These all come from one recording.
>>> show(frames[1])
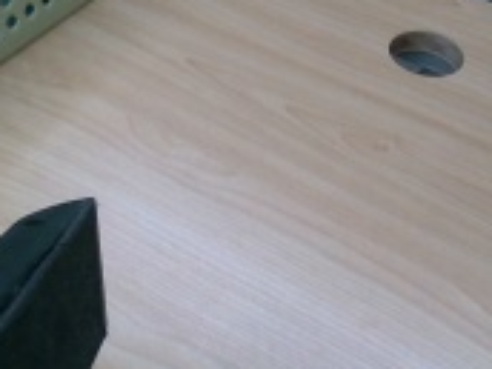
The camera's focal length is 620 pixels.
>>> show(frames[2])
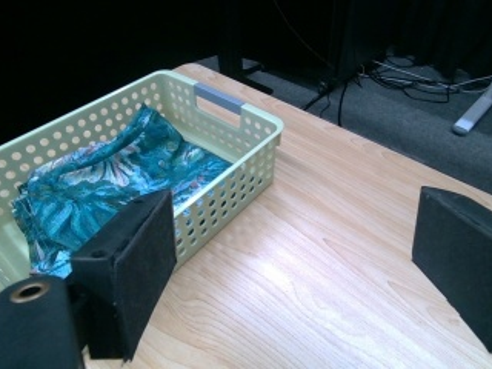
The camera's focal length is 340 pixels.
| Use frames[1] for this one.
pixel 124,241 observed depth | 31 centimetres. |
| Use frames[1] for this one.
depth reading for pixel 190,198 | 33 centimetres. |
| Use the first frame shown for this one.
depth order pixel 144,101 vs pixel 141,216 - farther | Pixel 144,101. |
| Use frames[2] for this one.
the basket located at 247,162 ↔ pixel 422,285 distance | 21 centimetres. |
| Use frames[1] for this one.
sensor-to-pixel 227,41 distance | 41 centimetres. |
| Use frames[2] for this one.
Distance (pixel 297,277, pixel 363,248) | 8 centimetres. |
